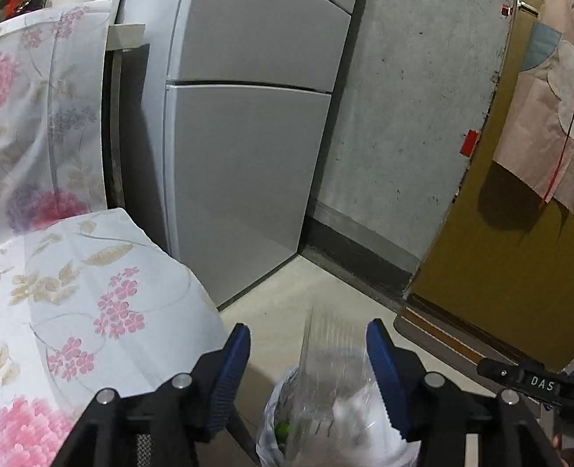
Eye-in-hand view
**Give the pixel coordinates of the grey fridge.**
(247, 143)

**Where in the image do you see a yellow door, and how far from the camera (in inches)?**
(528, 253), 20.7 inches

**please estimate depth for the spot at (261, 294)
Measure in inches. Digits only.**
33.3

